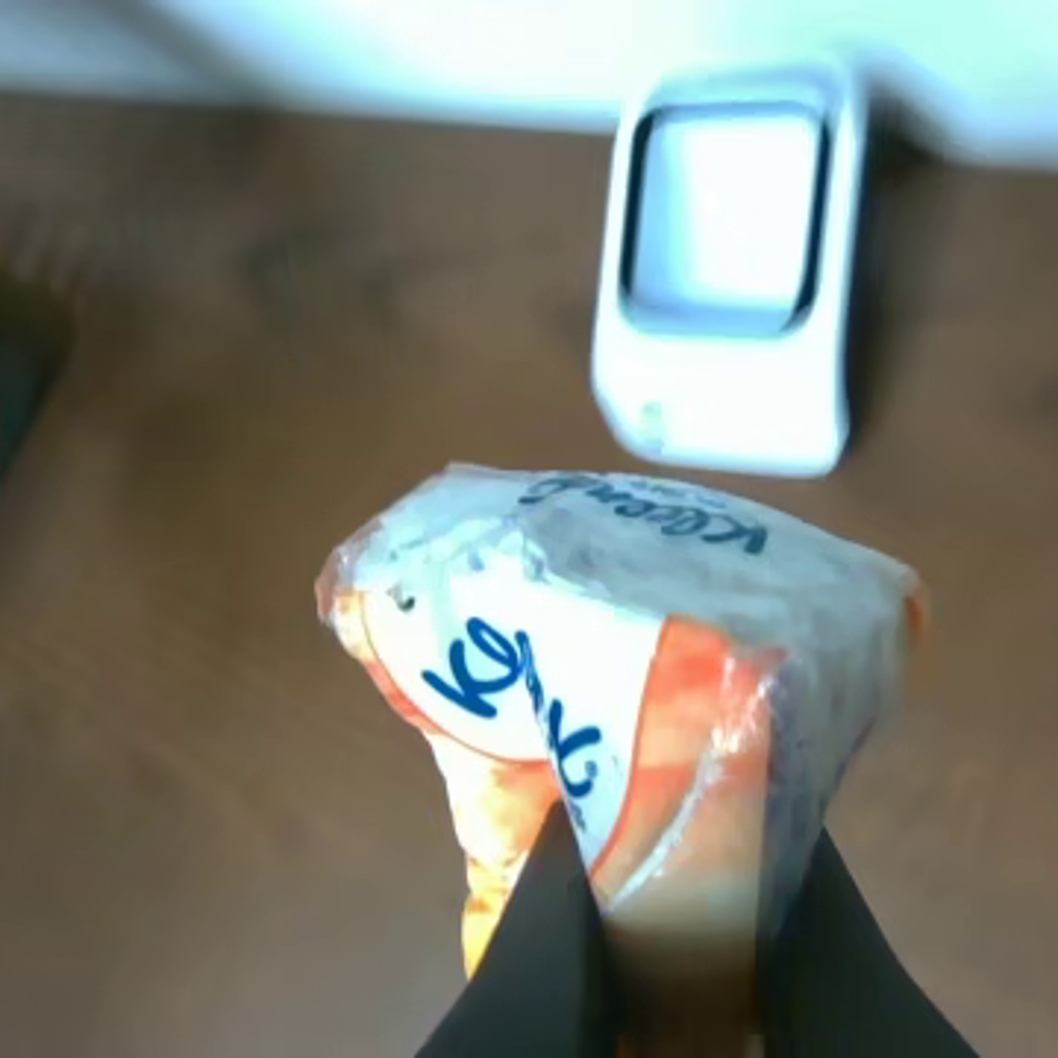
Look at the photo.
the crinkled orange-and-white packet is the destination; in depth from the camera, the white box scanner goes closer
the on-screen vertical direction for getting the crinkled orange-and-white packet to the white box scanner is up
